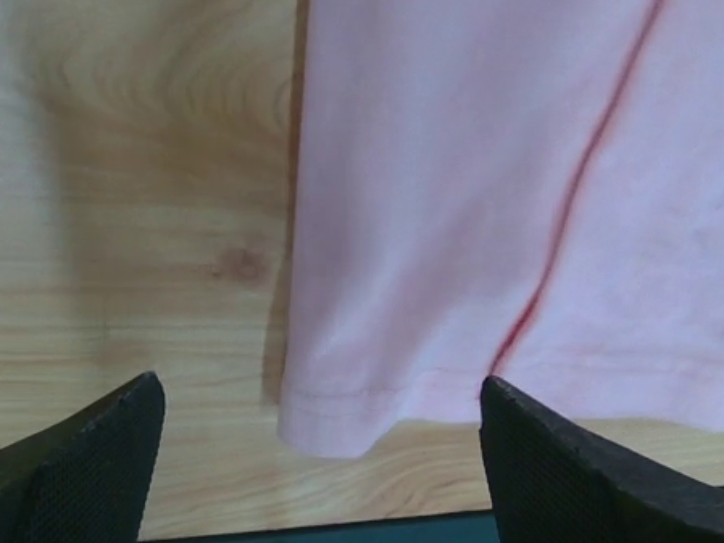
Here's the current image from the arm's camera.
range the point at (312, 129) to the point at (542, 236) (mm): 86
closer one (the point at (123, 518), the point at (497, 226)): point at (123, 518)
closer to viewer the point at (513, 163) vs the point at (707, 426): point at (513, 163)
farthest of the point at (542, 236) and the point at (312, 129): point at (542, 236)
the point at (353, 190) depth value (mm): 184
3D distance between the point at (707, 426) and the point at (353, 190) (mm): 193
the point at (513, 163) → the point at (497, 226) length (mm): 20
